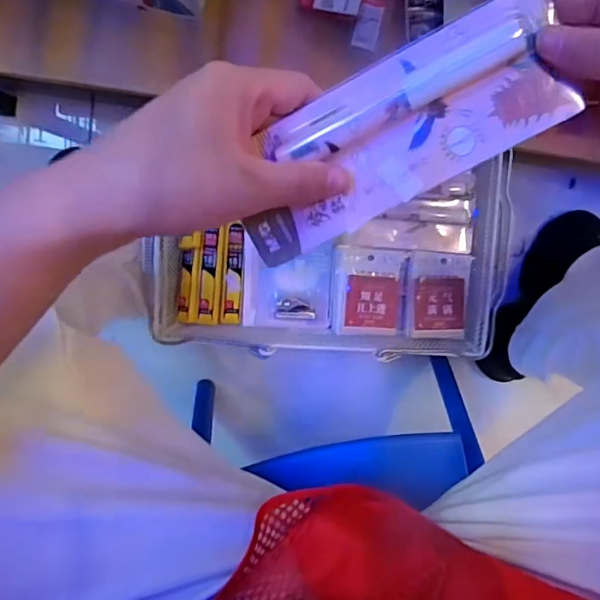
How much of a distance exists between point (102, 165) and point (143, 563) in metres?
0.247

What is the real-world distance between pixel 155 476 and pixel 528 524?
0.841 feet

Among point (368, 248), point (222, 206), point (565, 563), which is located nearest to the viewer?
point (222, 206)

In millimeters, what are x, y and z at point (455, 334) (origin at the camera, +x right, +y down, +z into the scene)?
(182, 39, 575)

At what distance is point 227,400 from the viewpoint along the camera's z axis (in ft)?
2.484

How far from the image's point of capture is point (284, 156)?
9.32 inches

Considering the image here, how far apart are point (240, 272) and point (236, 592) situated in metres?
0.326

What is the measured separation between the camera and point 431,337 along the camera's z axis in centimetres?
57.1

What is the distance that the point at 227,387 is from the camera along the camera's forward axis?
0.759 m

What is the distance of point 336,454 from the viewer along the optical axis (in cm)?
50.8

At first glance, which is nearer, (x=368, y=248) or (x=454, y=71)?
(x=454, y=71)

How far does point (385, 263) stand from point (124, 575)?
37.5 centimetres

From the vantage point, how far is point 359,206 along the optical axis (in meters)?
0.246

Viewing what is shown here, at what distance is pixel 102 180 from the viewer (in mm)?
207

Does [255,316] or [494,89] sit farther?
[255,316]

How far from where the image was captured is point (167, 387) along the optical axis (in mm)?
747

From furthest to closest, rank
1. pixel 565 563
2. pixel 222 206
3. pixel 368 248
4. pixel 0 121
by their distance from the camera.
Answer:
pixel 0 121 > pixel 368 248 > pixel 565 563 > pixel 222 206

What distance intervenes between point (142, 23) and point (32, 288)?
0.453 m

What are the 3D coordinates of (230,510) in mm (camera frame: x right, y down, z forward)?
(-45, 146, 373)

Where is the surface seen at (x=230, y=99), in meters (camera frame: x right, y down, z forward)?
(-0.027, -0.082, 0.215)

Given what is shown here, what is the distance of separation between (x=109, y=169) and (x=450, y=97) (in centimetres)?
14.7

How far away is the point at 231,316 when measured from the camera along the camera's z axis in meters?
0.599

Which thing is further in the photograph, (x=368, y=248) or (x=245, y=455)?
(x=245, y=455)
